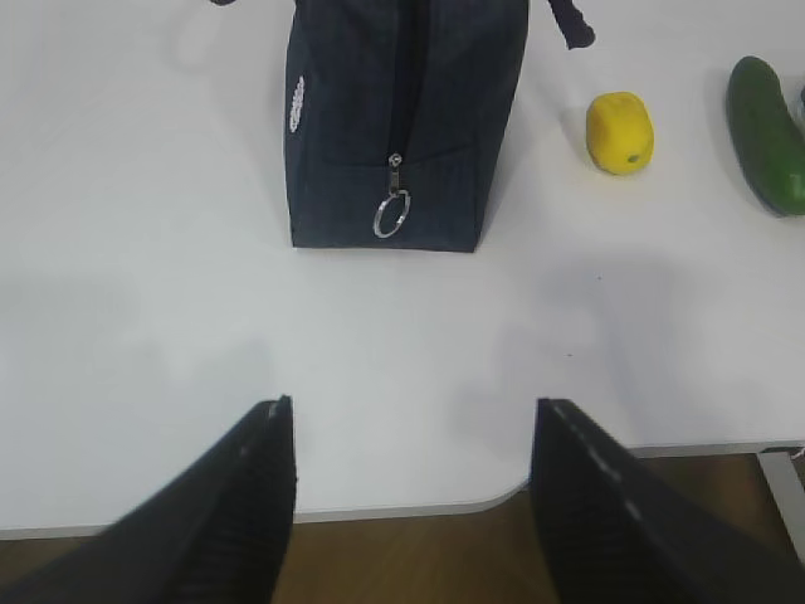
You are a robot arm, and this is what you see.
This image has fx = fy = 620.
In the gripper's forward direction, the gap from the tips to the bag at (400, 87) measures 224 mm.
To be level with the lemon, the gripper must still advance 379 mm.
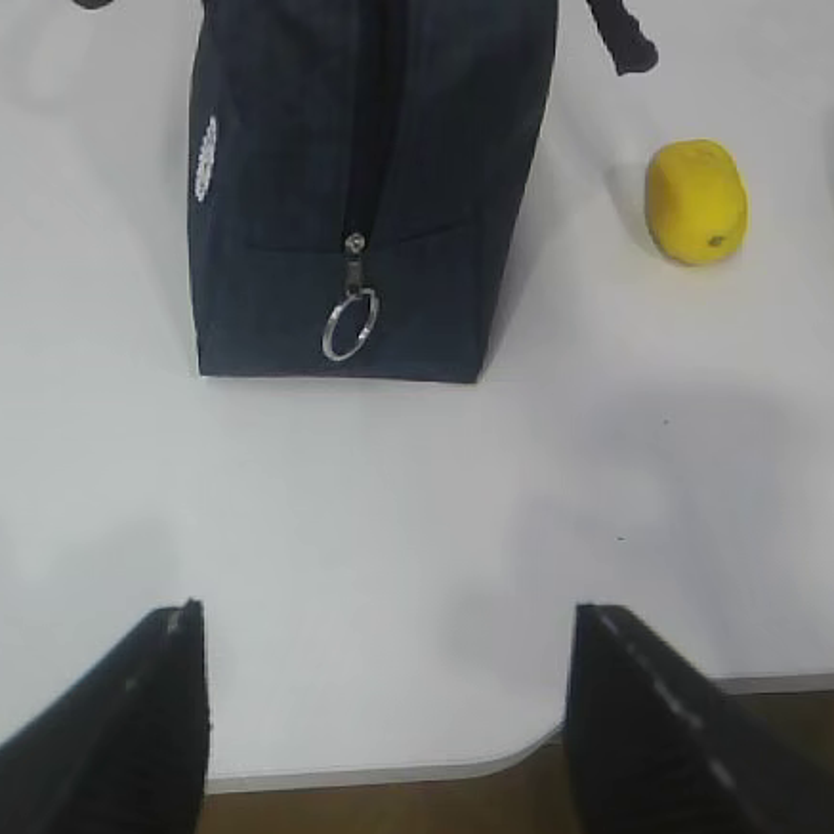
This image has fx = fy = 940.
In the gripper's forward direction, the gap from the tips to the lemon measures 379 mm.
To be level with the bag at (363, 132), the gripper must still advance 224 mm.
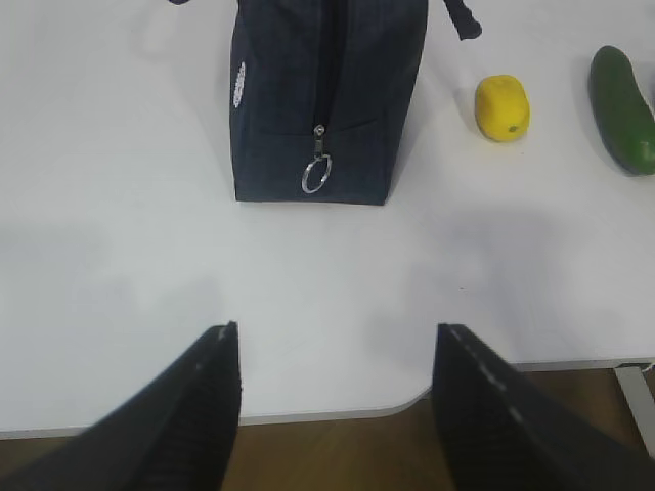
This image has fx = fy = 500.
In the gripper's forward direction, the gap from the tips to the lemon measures 380 mm.
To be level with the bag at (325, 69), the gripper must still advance 224 mm.
